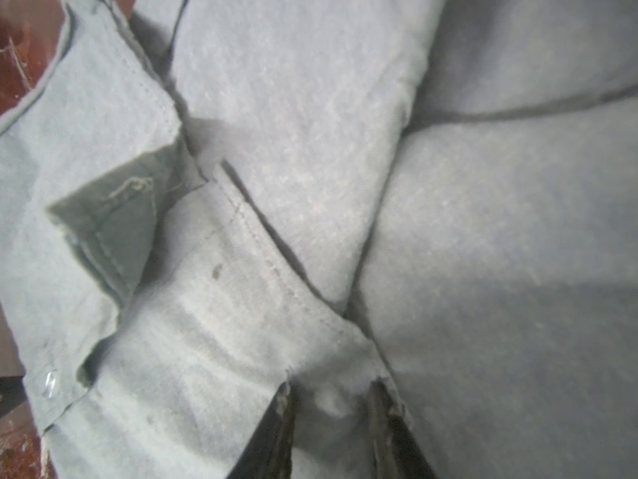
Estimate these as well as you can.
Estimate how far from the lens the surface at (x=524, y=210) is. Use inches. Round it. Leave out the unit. 3
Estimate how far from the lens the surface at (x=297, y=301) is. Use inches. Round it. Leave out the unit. 4
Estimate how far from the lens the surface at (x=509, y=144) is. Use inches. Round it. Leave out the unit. 3
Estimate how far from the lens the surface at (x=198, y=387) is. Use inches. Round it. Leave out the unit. 4
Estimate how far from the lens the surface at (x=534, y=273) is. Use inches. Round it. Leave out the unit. 3
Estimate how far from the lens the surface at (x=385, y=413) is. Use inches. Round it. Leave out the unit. 3
